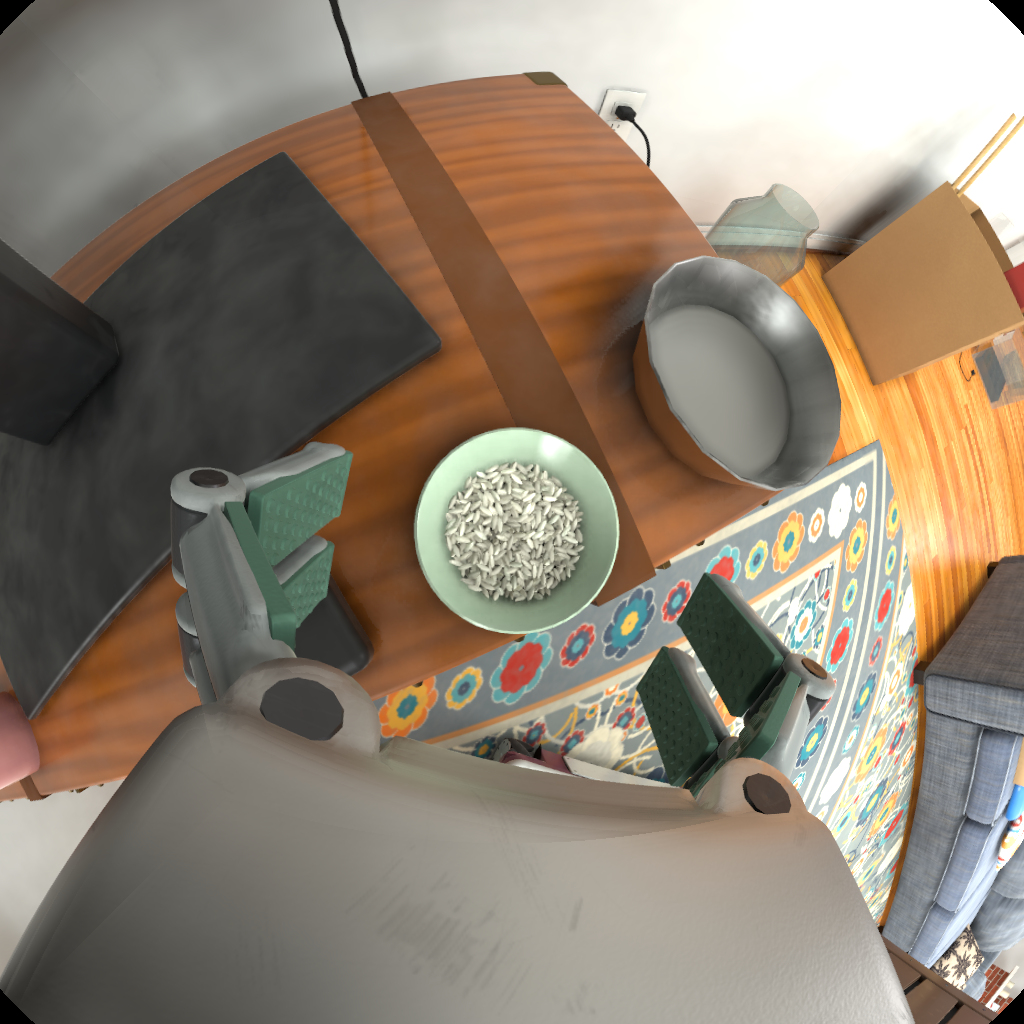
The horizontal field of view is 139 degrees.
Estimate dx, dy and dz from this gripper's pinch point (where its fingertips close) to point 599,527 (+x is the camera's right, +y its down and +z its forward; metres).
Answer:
(0.041, -0.016, 0.064)

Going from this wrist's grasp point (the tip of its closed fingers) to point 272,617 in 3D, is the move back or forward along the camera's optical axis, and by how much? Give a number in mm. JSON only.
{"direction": "back", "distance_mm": 82}

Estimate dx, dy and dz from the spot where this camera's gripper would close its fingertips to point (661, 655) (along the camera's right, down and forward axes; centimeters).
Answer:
(5.1, 2.5, 0.4)

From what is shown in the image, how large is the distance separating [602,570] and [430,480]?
8.5 cm

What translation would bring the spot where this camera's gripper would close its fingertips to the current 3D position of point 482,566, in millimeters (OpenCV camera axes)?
(-13, 1, 61)

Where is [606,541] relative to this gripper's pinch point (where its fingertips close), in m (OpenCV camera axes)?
(0.043, -0.010, 0.060)

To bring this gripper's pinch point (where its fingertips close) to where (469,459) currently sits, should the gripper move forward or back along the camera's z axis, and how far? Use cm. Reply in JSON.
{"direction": "forward", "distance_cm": 5.9}

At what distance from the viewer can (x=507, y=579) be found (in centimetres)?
19.3

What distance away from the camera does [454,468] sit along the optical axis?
0.184 meters

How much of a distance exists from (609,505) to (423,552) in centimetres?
8.4

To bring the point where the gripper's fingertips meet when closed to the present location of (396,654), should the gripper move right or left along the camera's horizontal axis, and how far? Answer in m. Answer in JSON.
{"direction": "left", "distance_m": 0.056}

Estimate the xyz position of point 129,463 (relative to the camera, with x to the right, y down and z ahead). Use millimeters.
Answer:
(-217, -27, 169)

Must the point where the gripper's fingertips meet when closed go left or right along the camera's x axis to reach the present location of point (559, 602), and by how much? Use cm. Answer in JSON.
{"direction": "right", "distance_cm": 2.2}

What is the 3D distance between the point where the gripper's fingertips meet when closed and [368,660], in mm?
90

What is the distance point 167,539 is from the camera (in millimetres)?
169

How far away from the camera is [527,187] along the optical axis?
0.228 metres

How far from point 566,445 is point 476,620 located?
8.6 centimetres

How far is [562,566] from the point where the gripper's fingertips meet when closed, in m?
0.071

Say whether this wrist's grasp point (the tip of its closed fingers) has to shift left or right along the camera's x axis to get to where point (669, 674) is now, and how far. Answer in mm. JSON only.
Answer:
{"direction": "right", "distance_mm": 50}

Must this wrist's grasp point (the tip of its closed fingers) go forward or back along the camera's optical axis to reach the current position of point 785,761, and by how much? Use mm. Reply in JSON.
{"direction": "back", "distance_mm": 75}
